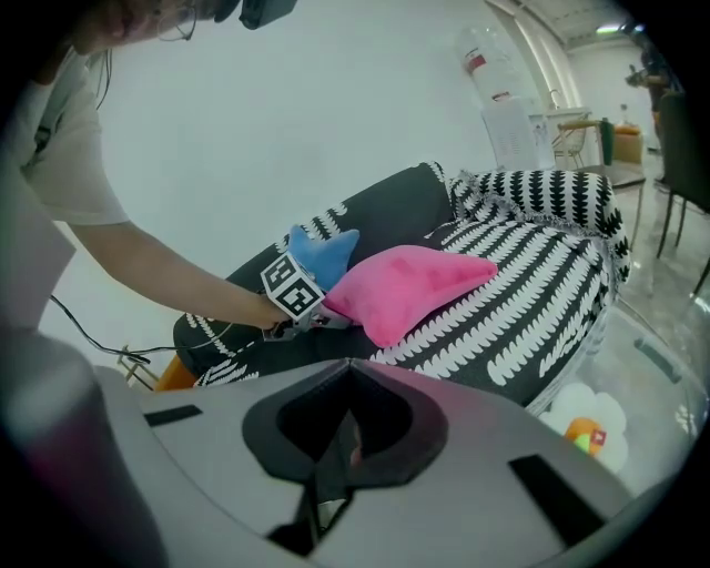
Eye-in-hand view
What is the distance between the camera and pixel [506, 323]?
approximately 24.6 centimeters
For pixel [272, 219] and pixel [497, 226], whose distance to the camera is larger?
pixel [272, 219]
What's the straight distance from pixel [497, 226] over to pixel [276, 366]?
approximately 82.3 centimeters
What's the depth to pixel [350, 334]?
approximately 42.0 centimeters
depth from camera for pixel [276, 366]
approximately 45.4 centimeters
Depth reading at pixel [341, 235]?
approximately 48.8 centimeters
